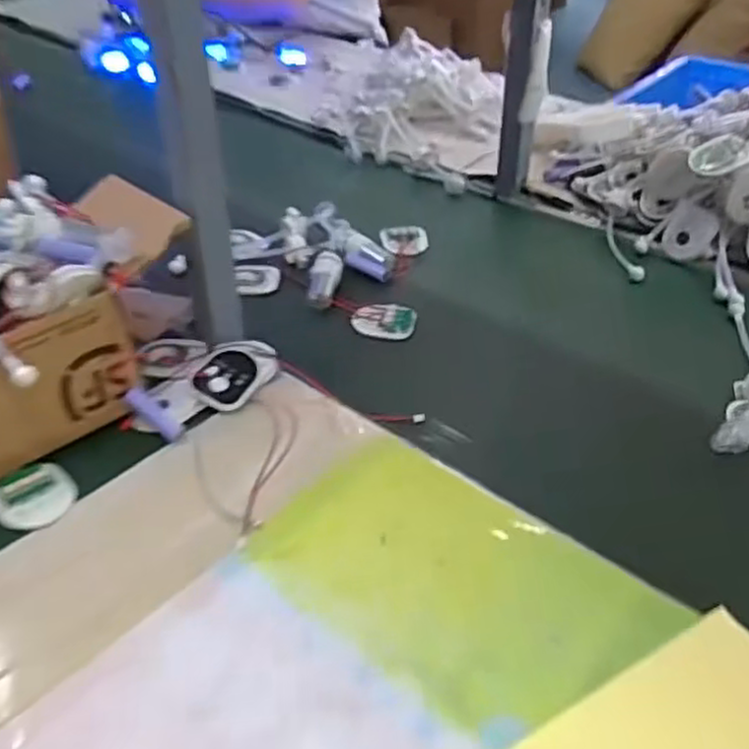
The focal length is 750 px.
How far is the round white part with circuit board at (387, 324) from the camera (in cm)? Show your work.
Endpoints: (349, 316), (416, 326)
True size: about 6.3 cm
Size in pixels = sqrt((416 - 349)^2 + (326 - 316)^2) = 68 px
Distance from the camera = focal length * true size / size in pixels = 750 * 6.3 / 68 = 69.5 cm
